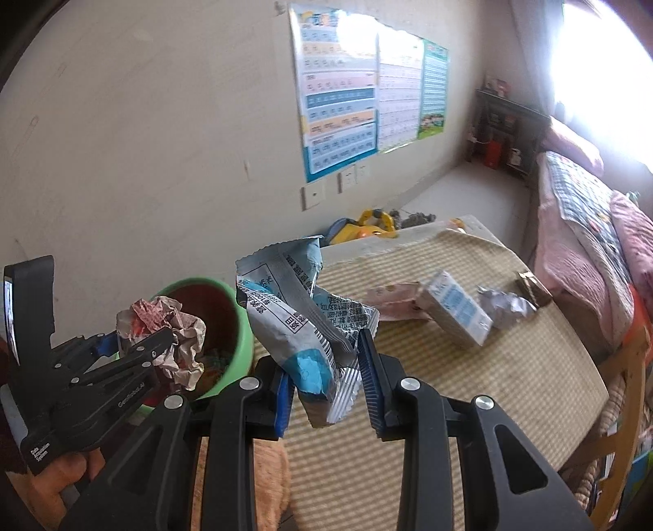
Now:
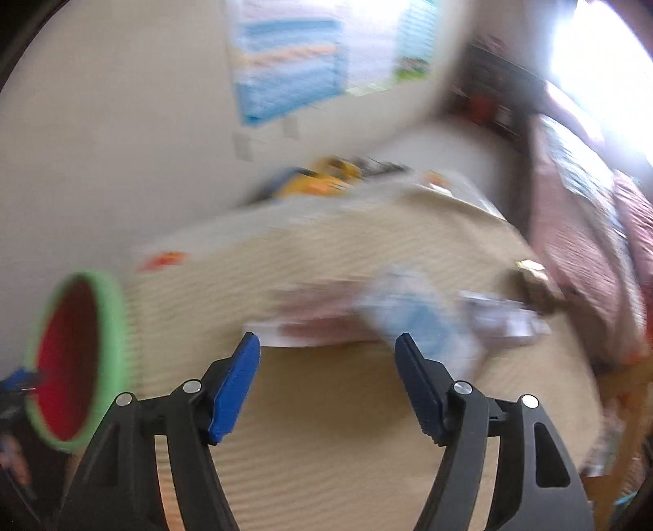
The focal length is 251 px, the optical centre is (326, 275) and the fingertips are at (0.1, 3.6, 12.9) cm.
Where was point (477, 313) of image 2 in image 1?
[490, 300]
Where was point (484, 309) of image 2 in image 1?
[494, 297]
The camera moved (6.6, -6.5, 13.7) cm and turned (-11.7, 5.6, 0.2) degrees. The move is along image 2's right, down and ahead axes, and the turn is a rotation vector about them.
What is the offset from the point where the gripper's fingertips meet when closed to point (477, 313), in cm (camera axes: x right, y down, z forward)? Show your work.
Match in image 1: (490, 300)
Lens distortion: significant, but it mostly cancels in the depth
Without the rotation = (490, 300) rotated by (11.7, -5.6, -0.2) degrees = (457, 248)
Parallax in y = 248 - 313 = -65 px
Pixels from centre = 248 - 275 = -27 px
Depth = (focal length * move down - pixels from centre * move ahead) / parallax = (251 * (-6.5) - (-27) * 13.7) / (-65) = (-1631.5 - (-369.9)) / (-65) = -1261.6 / (-65) = 19.4 cm
Right of the camera ≈ 13.5 cm
Down from the camera ≈ 3.4 cm
Offset = (right, down, depth) - fingertips = (13.5, 3.4, 19.4) - (0.1, 3.6, 12.9) = (13.4, -0.2, 6.5) cm
Is that point where the fingertips would close? no
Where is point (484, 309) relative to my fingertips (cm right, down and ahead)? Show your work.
Match in image 1: (494, 297)
Lens distortion: significant, but it mostly cancels in the depth
Without the rotation = (494, 297) rotated by (11.7, -5.6, -0.2) degrees = (461, 245)
Parallax in y = 245 - 309 = -64 px
Pixels from centre = 245 - 275 = -30 px
Depth = (focal length * move down - pixels from centre * move ahead) / parallax = (251 * (-6.5) - (-30) * 13.7) / (-64) = (-1631.5 - (-411)) / (-64) = -1220.5 / (-64) = 19.1 cm
Right of the camera ≈ 14.1 cm
Down from the camera ≈ 3.1 cm
Offset = (right, down, depth) - fingertips = (14.1, 3.1, 19.1) - (0.1, 3.6, 12.9) = (14.0, -0.5, 6.2) cm
Is that point where the fingertips would close? no
